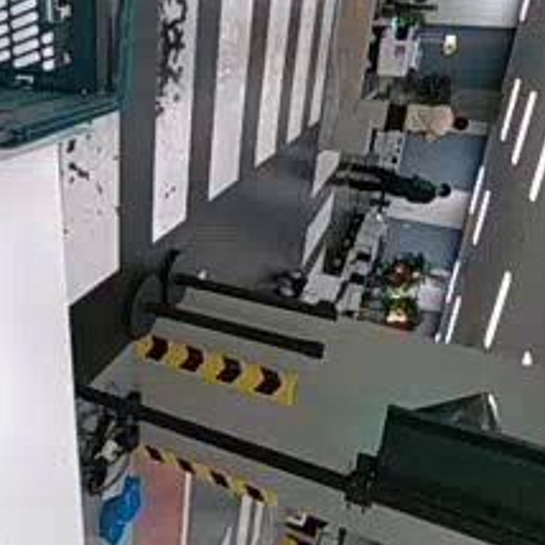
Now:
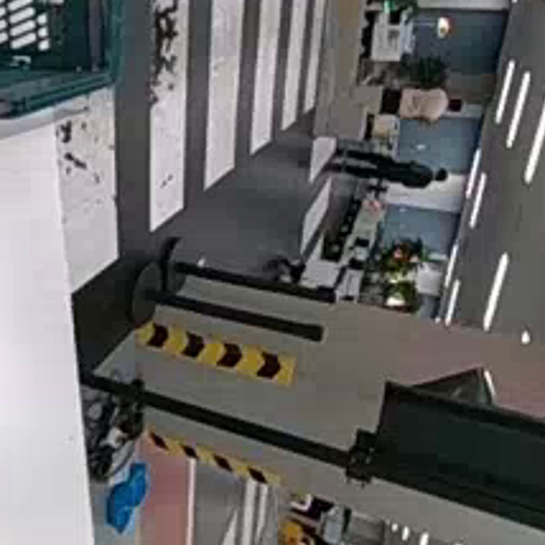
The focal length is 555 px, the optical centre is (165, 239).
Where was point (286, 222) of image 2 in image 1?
[287, 236]
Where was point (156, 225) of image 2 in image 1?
[157, 237]
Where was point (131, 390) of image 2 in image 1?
[127, 404]
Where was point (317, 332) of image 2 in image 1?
[317, 349]
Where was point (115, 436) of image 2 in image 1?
[111, 449]
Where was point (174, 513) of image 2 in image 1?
[168, 527]
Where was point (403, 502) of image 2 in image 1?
[404, 530]
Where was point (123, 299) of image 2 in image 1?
[122, 311]
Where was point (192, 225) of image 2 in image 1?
[193, 237]
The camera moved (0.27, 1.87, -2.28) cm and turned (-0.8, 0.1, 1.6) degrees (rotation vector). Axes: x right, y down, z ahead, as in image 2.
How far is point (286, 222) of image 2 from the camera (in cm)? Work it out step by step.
Same point in image 1: (287, 236)
Lens distortion: small
Corrected for the turn = (287, 236) rotated by (0.8, -0.1, -1.6) degrees = (286, 225)
Parallax in y = 225 - 222 = 3 px, too small to triangulate
Estimated depth ≈ 597.4 cm
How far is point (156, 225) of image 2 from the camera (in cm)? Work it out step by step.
Same point in image 1: (157, 237)
Lens distortion: small
Corrected for the turn = (157, 237) rotated by (0.8, -0.1, -1.6) degrees = (156, 229)
Parallax in y = 229 - 225 = 4 px, too small to triangulate
Estimated depth ≈ 280.3 cm
